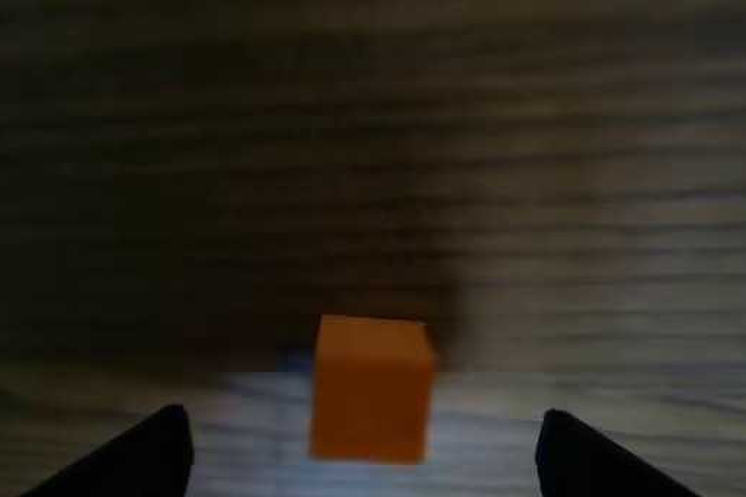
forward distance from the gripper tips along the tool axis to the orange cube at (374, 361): 11mm
